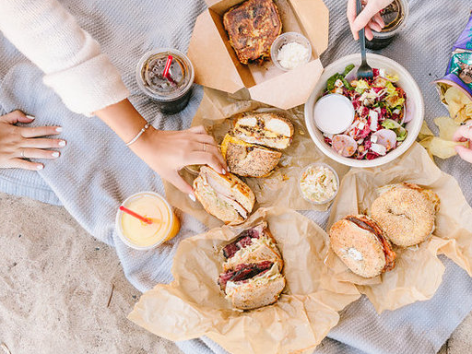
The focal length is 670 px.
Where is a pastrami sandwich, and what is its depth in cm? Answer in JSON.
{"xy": [252, 269], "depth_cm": 103.1}
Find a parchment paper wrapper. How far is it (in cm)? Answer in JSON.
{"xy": [259, 325], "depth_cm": 102.5}
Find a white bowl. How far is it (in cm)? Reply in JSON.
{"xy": [402, 83], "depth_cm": 107.7}
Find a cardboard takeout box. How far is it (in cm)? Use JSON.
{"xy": [291, 10], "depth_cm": 112.4}
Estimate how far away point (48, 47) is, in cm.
82.0
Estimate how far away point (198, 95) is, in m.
1.136
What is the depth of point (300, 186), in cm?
108.2
